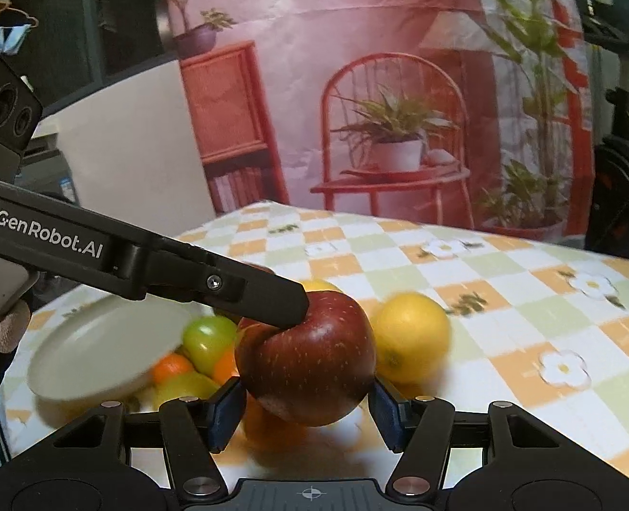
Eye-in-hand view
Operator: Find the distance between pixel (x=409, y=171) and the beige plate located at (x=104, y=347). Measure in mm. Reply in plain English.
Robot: I'd say 871 millimetres.
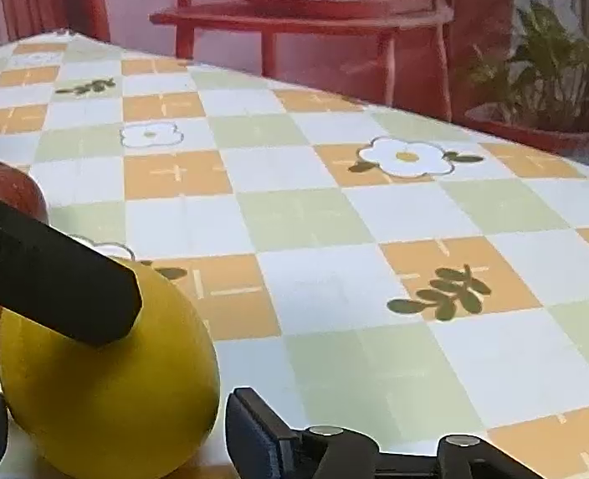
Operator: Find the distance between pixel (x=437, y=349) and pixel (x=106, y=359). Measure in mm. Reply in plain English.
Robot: I'd say 134 millimetres.
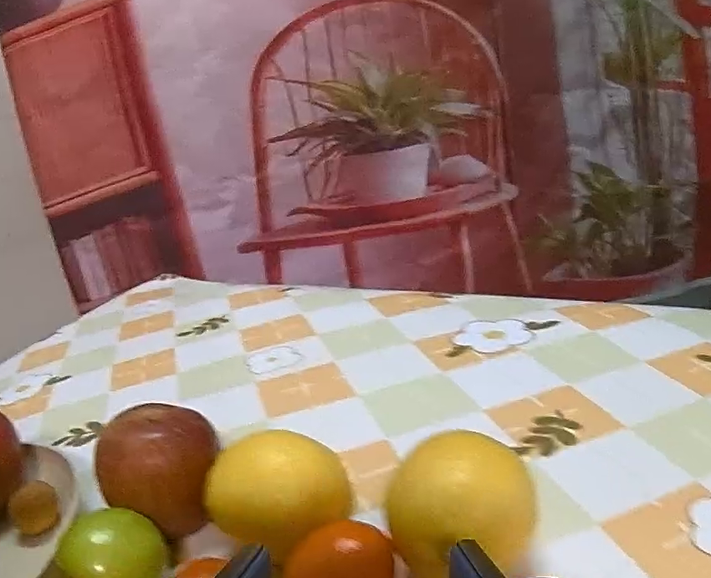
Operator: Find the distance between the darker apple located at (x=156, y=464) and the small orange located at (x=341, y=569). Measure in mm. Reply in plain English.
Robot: I'd say 99 millimetres.
